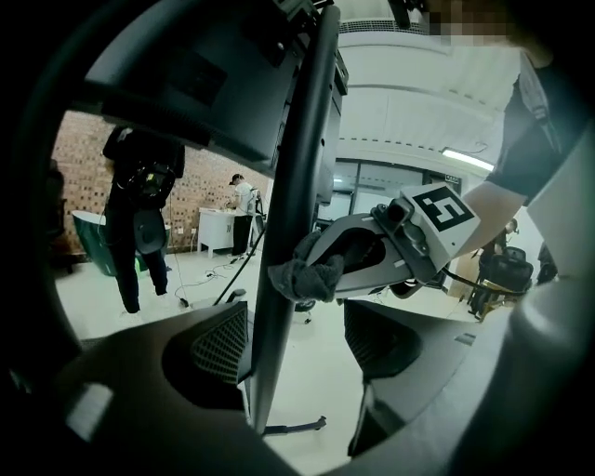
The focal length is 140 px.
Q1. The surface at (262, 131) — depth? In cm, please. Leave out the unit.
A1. 18.0

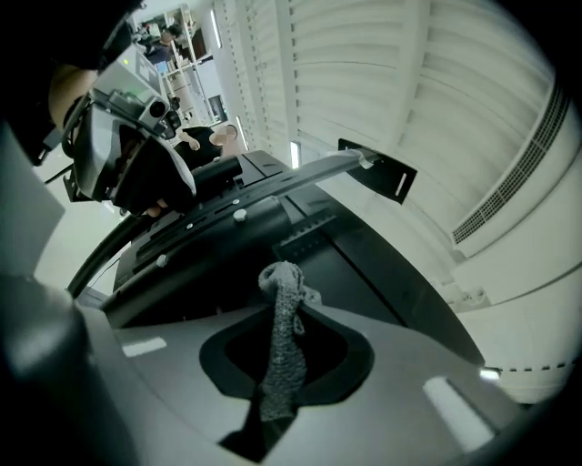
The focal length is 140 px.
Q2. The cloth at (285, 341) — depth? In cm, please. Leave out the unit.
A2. 7.0

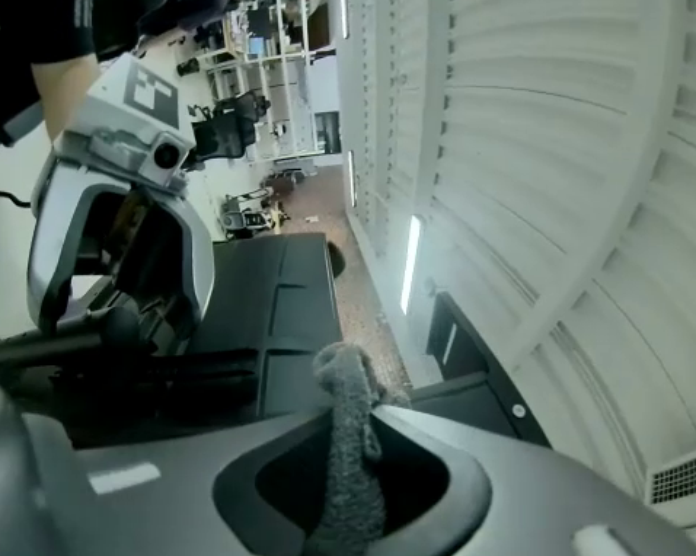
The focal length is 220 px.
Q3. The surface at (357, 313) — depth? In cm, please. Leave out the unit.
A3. 332.2

